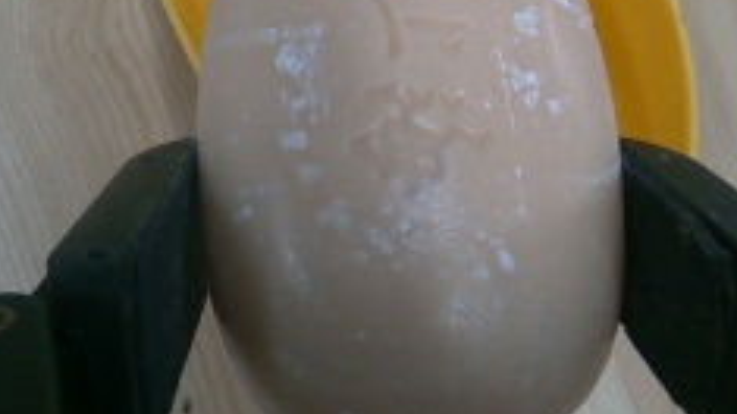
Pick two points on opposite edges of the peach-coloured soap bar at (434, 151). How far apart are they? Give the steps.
Actual span ≈ 5.1 cm
Edges: (201, 169), (617, 137)
Span in the image = sqrt((617 - 201)^2 + (169 - 137)^2) = 417 px
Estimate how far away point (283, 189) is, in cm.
7.7
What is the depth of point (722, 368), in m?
0.070
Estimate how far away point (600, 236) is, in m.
0.081
